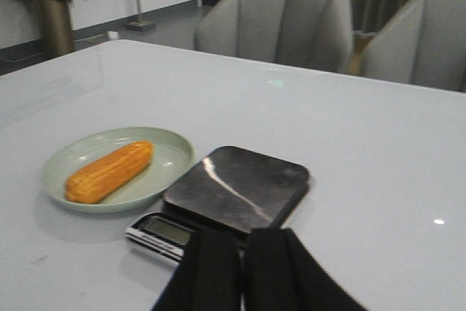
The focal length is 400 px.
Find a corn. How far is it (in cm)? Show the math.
Position in the image: (101, 177)
Opposite edges: (68, 199), (151, 144)
Span in the image = √((151 − 68)² + (199 − 144)²) = 100 px
True span ≈ 13.3 cm
Depth = focal length × true span / span in the image = 400 × 13.3 / 100 = 53.2 cm
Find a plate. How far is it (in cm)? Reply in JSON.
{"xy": [173, 156], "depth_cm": 57.8}
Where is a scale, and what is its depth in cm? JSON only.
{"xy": [239, 191], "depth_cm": 45.3}
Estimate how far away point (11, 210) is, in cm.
49.7
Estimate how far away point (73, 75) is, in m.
0.924
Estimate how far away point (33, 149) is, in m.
0.626
